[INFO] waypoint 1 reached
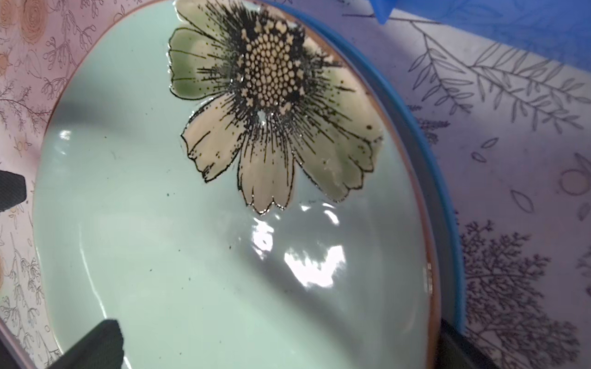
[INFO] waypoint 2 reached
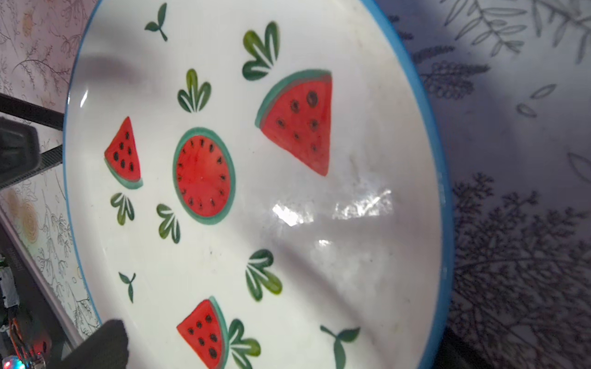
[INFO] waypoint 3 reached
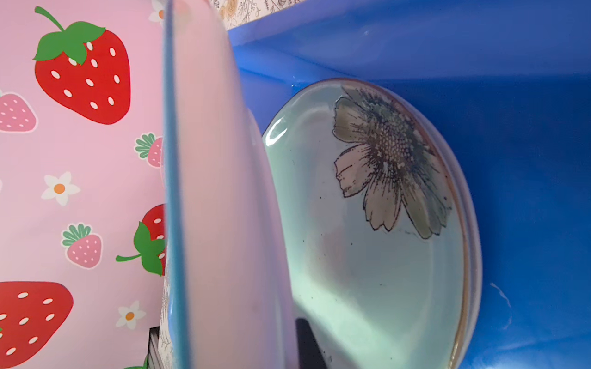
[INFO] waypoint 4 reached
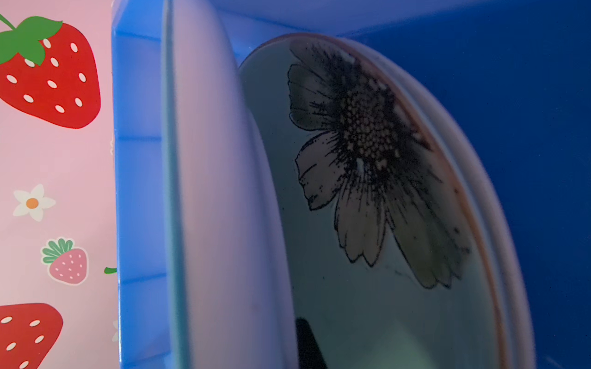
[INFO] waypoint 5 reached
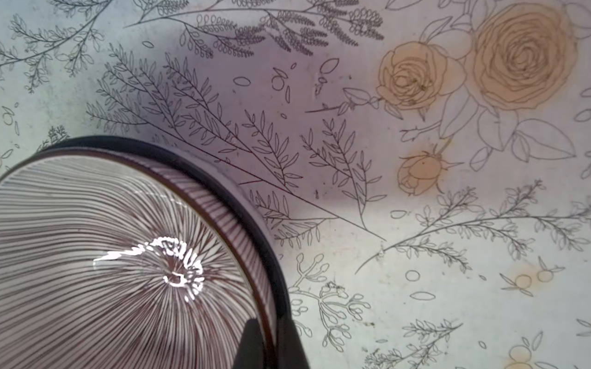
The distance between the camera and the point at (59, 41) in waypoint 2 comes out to 20.8 cm.
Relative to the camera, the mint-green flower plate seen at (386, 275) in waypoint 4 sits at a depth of 11.2 cm.
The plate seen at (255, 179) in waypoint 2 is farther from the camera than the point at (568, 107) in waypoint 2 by 4.3 cm.
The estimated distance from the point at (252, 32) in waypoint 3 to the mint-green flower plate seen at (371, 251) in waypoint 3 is 14.0 cm.
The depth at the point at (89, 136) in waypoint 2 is 16.9 cm.
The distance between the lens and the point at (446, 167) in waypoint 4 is 8.1 cm.
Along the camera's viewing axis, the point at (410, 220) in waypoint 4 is 9.9 cm out.
